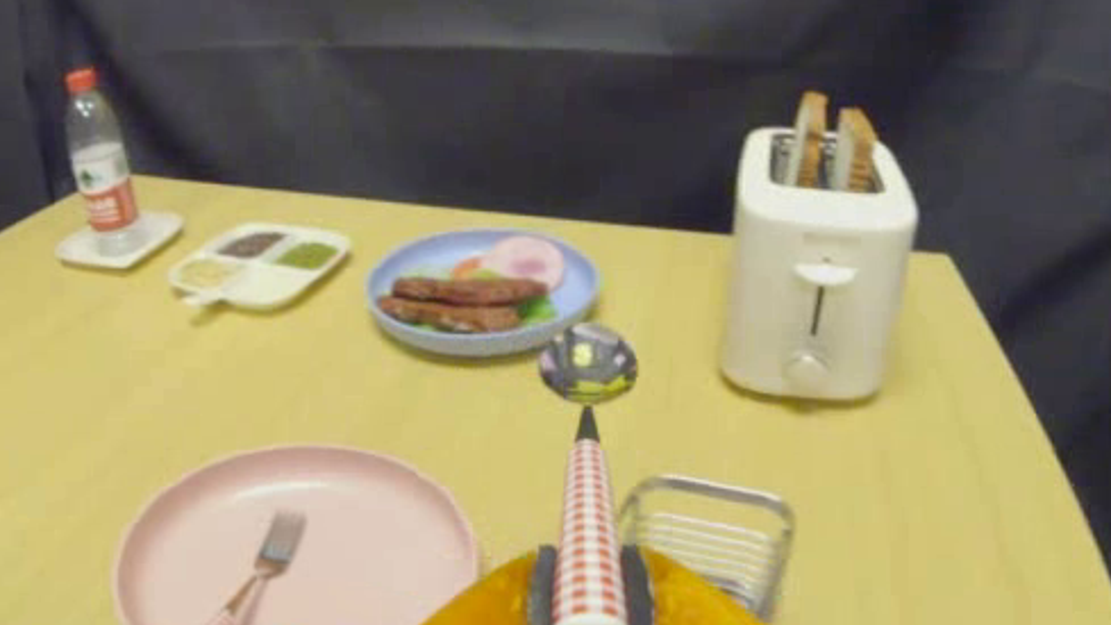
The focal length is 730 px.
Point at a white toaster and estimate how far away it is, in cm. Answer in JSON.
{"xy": [816, 239], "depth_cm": 46.6}
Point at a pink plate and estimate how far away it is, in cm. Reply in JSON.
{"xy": [382, 562], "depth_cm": 34.7}
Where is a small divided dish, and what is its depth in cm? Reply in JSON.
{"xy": [262, 262], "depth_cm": 65.4}
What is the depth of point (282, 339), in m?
0.561
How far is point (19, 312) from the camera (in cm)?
53.6
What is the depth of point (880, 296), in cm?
47.8
